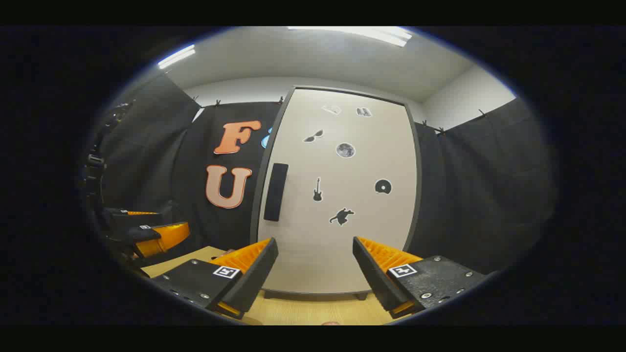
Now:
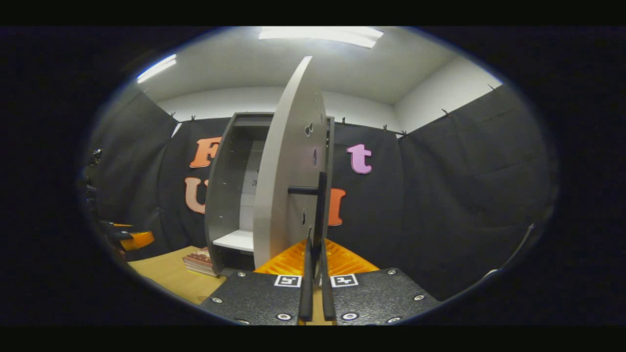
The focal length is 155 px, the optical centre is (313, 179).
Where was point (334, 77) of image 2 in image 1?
[365, 69]
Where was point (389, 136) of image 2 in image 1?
[429, 132]
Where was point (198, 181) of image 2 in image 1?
[224, 169]
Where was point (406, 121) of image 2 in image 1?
[438, 118]
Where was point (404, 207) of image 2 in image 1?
[444, 206]
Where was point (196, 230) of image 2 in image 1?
[215, 228]
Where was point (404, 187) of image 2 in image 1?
[444, 185]
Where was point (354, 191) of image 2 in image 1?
hidden
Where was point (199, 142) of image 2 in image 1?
[226, 126]
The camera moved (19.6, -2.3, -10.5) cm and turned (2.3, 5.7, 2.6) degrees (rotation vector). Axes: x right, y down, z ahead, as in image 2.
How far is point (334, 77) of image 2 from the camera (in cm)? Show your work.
Match in image 1: (365, 69)
Lens distortion: too large to triangulate
Depth by eye ≈ 193.9 cm
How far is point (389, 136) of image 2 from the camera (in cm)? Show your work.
Match in image 1: (429, 132)
Lens distortion: too large to triangulate
Depth by eye ≈ 124.8 cm
